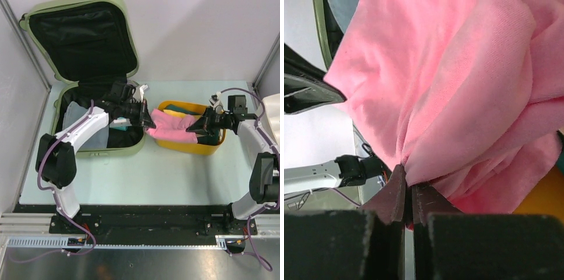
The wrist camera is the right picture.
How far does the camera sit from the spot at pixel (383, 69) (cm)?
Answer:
It's roughly 19.7 cm from the lens.
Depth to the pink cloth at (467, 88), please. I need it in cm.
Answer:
The pink cloth at (467, 88) sits about 10.9 cm away.
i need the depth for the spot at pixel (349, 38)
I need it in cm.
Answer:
21.0 cm, roughly.
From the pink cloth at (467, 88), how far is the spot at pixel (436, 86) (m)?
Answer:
It comes to 0.022 m.
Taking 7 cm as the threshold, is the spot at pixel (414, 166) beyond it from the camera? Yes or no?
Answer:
yes
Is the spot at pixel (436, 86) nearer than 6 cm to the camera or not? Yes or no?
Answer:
no
